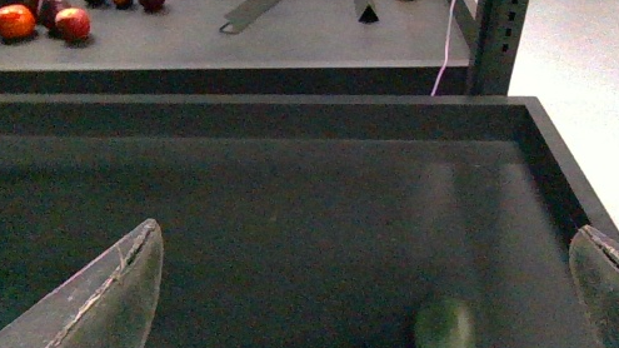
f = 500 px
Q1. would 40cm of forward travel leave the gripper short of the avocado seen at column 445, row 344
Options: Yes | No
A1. No

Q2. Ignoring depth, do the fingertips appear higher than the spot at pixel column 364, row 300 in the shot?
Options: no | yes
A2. yes

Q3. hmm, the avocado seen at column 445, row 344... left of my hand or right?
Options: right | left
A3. right

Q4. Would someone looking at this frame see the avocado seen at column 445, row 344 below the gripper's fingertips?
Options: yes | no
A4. yes

